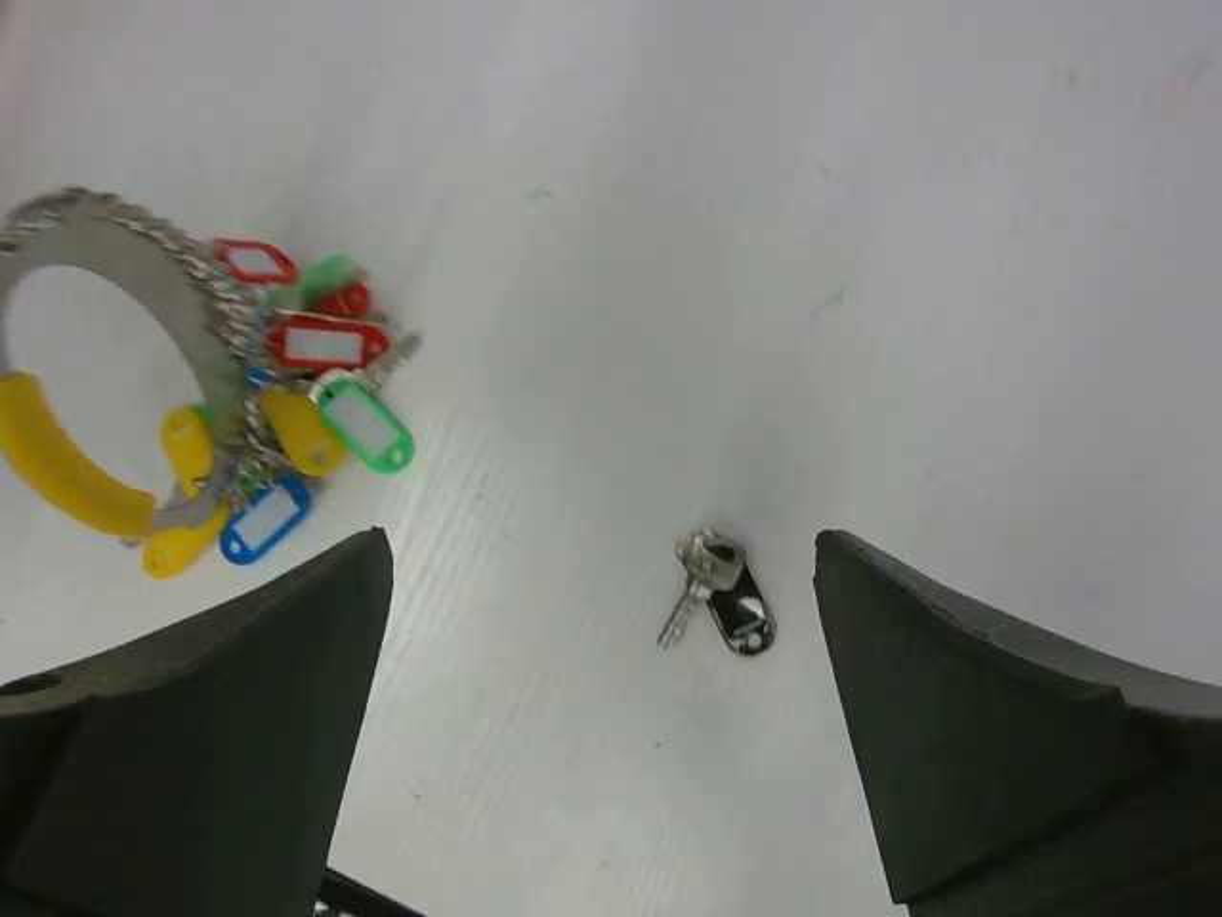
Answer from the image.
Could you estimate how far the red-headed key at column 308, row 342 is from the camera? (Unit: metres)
0.305 metres, roughly.
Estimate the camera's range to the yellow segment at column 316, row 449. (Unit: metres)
Approximately 0.318 metres.
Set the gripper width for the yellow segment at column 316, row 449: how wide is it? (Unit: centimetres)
About 2.0 centimetres, judging by the image.
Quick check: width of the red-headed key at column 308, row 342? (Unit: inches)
That'd be about 0.8 inches.
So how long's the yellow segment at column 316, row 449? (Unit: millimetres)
41 millimetres, roughly.
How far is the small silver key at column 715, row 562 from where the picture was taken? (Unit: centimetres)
Maybe 31.2 centimetres.
